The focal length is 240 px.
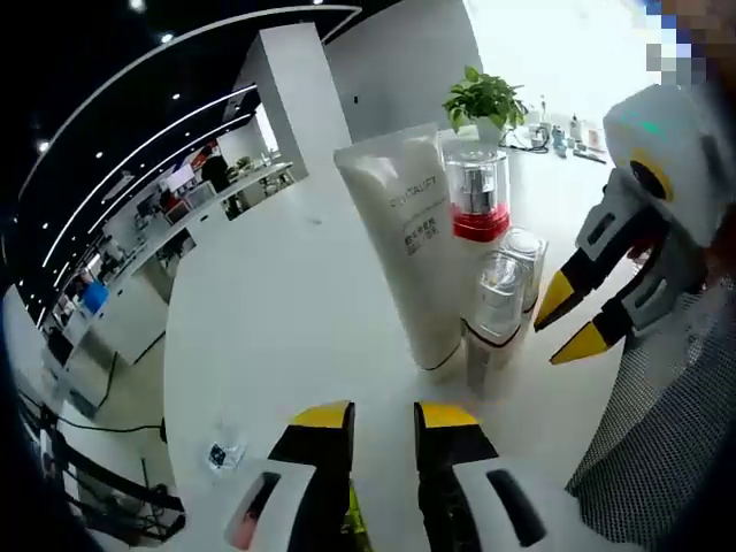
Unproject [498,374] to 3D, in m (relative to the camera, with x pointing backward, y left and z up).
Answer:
(-0.187, -0.104, -0.074)

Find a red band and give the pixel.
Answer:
(481, 223)

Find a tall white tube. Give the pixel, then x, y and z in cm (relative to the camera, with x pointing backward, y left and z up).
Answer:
(403, 230), at (-10.1, -1.0, 2.6)

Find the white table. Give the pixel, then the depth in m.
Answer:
(288, 299), 0.341 m

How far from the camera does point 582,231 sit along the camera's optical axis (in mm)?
118

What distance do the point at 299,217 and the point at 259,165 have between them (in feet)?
14.646

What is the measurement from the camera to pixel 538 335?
201 millimetres

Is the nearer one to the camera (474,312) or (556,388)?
(474,312)

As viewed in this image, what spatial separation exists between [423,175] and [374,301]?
206mm

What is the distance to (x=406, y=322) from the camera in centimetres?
14.4

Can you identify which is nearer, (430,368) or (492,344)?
(492,344)

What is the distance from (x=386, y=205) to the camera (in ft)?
0.303

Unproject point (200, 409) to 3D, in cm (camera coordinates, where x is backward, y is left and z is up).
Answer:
(-22.3, 23.2, -15.5)

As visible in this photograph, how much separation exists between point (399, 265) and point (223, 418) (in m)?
0.270

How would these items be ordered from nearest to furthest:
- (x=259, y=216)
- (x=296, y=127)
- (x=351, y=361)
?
(x=351, y=361) < (x=259, y=216) < (x=296, y=127)

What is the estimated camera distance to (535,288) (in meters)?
0.126

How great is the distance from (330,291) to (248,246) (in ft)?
1.206

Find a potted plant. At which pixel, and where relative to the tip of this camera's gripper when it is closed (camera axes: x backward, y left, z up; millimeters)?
(485, 98), offset (-569, -439, 841)

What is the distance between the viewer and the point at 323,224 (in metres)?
0.510

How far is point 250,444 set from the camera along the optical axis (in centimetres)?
18.5

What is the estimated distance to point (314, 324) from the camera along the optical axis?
11.37 inches
